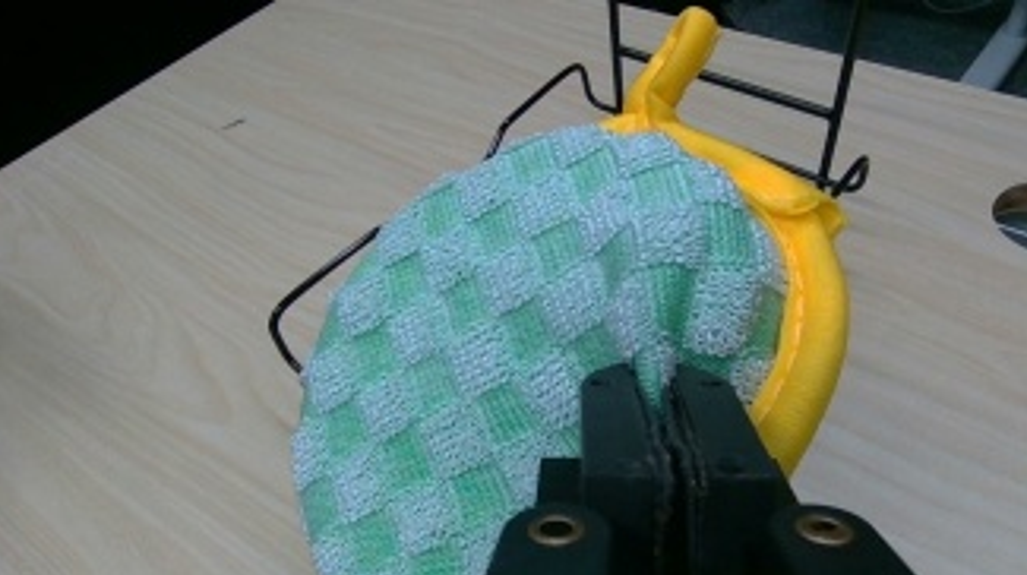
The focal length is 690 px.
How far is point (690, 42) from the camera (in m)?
0.17
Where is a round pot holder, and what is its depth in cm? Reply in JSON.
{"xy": [627, 244], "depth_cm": 11.5}
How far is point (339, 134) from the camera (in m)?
0.41
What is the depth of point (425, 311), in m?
0.14
